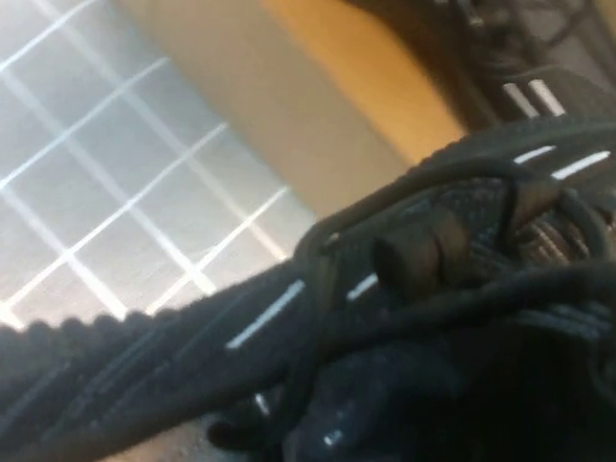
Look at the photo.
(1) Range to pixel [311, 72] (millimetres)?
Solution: approx. 276 millimetres
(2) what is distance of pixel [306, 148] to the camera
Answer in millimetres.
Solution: approx. 332 millimetres
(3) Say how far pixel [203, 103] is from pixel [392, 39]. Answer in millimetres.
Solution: approx. 113 millimetres
